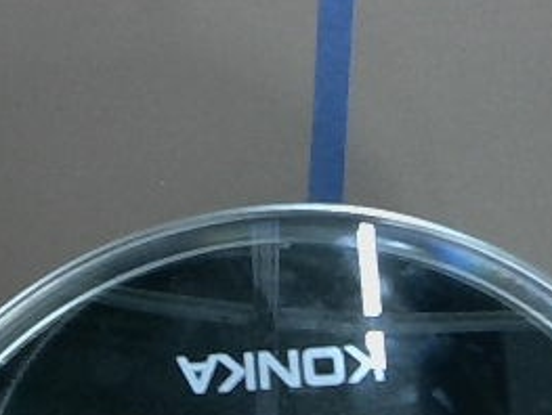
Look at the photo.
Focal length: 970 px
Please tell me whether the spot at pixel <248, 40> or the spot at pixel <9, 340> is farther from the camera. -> spot at pixel <248, 40>
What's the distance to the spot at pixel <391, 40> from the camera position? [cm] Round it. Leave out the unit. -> 28
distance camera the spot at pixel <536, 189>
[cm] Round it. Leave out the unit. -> 29
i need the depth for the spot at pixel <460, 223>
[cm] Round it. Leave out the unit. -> 28
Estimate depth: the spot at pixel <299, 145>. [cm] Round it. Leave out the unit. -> 28
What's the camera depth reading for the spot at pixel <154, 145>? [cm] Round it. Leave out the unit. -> 27
